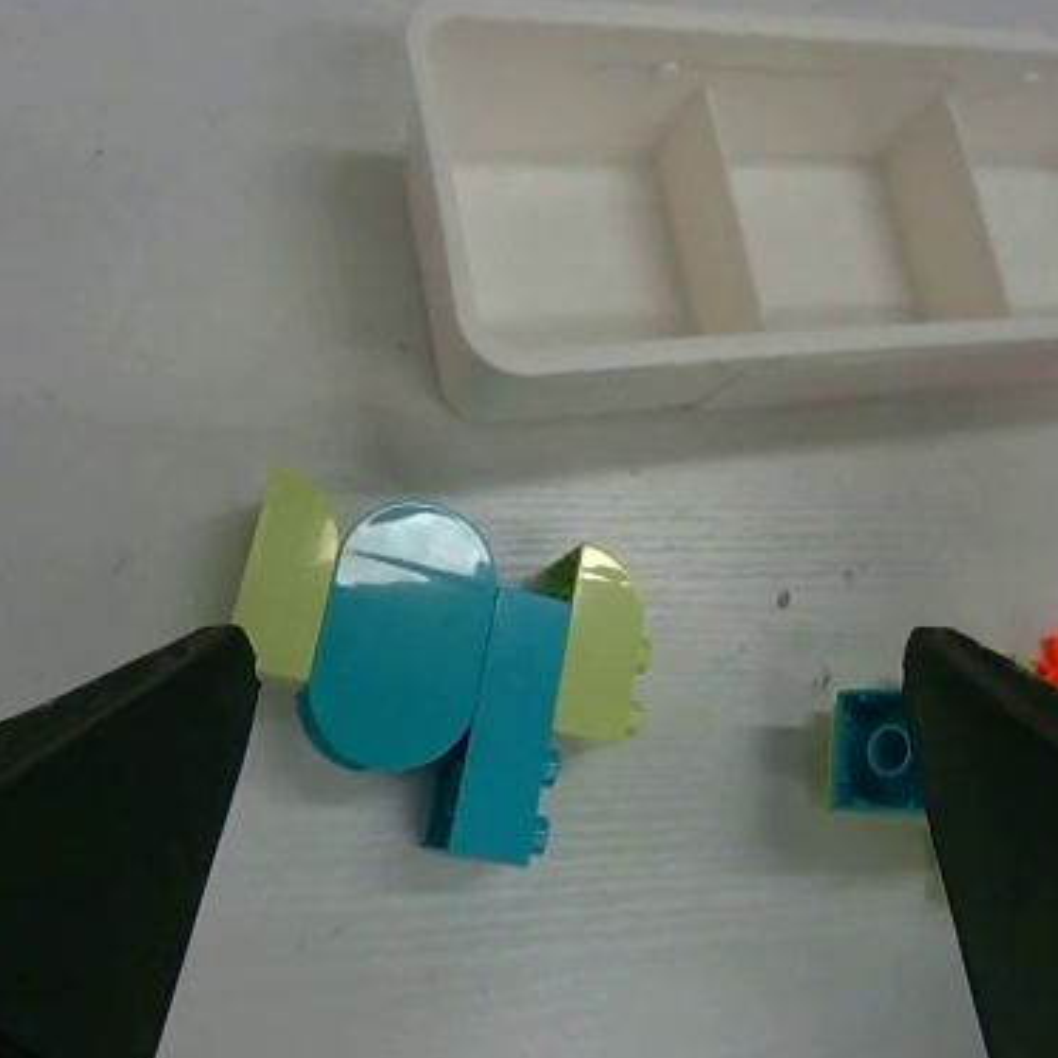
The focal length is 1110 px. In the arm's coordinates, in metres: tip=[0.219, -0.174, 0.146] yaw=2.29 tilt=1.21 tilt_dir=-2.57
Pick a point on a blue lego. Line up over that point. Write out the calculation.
Blue lego: pixel (872, 753)
Going straight down, the gripper lands at: (436, 738)
Error right in the picture ~ 0.110 m
Error up in the picture ~ -0.002 m
Picture right, in the arm's axes = (cos(yaw), sin(yaw)) = (cos(2.29), sin(2.29)) = (-0.659, 0.752)
Picture up, in the arm's axes = (-sin(yaw), cos(yaw)) = (-0.752, -0.659)
Move = error right * picture right + error up * picture up = 0.110 * (-0.659, 0.752) + (-0.002) * (-0.752, -0.659) = (-0.071, 0.084) m
Goal = tip + move = (0.219, -0.174) + (-0.071, 0.084) = (0.148, -0.090) m
Distance to move = sqrt((-0.071)**2 + 0.084**2) = 0.110 m
Lined up before moving (within 0.02 m)? 0.110 >= 0.02, so no
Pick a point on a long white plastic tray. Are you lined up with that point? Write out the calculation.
Long white plastic tray: pixel (682, 208)
Going straight down, the gripper lands at: (436, 738)
Error right in the picture ~ 0.068 m
Error up in the picture ~ 0.158 m
Picture right, in the arm's axes = (cos(yaw), sin(yaw)) = (cos(2.29), sin(2.29)) = (-0.659, 0.752)
Picture up, in the arm's axes = (-sin(yaw), cos(yaw)) = (-0.752, -0.659)
Move = error right * picture right + error up * picture up = 0.068 * (-0.659, 0.752) + 0.158 * (-0.752, -0.659) = (-0.164, -0.053) m
Goal = tip + move = (0.219, -0.174) + (-0.164, -0.053) = (0.055, -0.227) m
Distance to move = sqrt((-0.164)**2 + (-0.053)**2) = 0.172 m
Lined up (within 0.02 m)? 0.172 >= 0.02, so no
